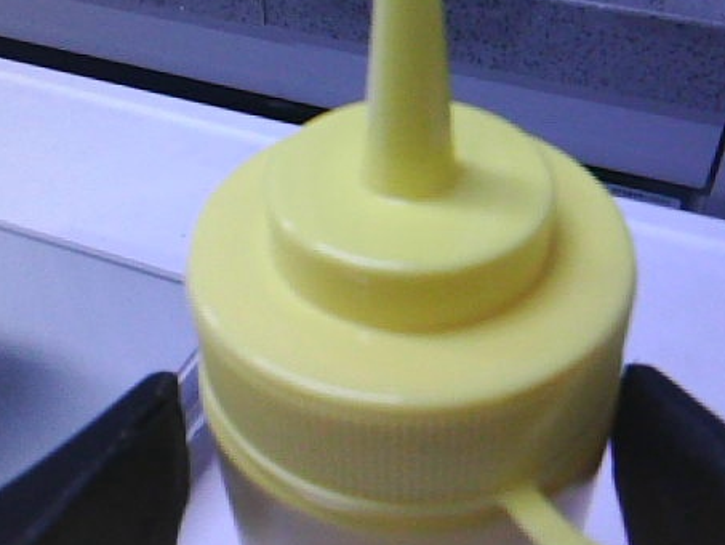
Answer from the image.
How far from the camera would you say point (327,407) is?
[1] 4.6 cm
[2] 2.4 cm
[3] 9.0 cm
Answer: [3]
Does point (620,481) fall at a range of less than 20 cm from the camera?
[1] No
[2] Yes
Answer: [2]
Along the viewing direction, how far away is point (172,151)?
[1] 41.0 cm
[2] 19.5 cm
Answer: [1]
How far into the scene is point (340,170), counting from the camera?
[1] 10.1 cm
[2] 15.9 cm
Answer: [1]
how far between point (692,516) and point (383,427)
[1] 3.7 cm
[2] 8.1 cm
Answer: [1]
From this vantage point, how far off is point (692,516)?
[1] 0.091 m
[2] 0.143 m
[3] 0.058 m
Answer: [1]
